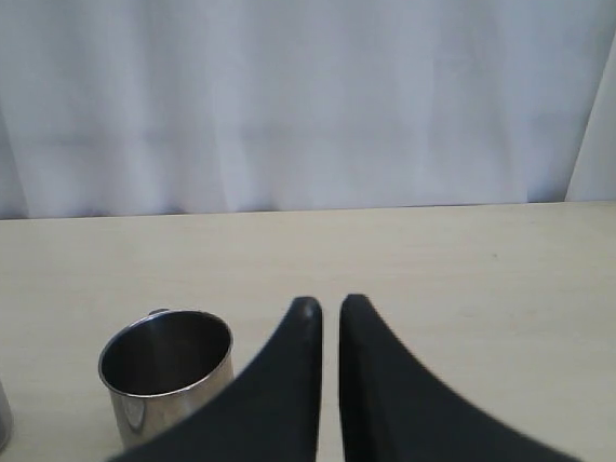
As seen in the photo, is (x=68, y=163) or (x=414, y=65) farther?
(x=68, y=163)

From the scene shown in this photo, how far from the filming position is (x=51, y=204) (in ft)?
2.51

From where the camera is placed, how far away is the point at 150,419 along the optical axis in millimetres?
320

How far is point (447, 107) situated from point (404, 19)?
0.409ft

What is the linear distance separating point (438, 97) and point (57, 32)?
478 mm

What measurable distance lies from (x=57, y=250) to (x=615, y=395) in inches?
24.08

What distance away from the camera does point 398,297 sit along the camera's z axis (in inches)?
21.64

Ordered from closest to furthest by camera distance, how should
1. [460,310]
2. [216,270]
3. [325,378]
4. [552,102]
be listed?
1. [325,378]
2. [460,310]
3. [216,270]
4. [552,102]

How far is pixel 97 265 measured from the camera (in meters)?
0.63

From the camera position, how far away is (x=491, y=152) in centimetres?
71.3

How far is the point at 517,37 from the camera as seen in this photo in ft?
2.11

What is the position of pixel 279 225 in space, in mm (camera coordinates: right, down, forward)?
(-39, -8, 715)

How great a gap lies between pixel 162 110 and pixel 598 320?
21.78 inches

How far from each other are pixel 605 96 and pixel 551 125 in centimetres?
7.2

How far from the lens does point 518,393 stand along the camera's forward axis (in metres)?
0.42

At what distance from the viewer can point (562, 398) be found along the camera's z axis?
417 mm

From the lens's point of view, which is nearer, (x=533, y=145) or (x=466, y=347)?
(x=466, y=347)

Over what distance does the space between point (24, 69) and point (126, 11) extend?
0.16 metres

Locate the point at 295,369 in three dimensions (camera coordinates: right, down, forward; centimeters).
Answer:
(-0.2, 2.1, 8.3)

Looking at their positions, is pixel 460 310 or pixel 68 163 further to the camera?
pixel 68 163

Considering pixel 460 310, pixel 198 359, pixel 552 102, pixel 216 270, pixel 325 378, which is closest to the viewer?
pixel 198 359

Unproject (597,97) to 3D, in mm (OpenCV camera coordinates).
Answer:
(370, -171, 679)

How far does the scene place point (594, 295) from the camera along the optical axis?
541 mm
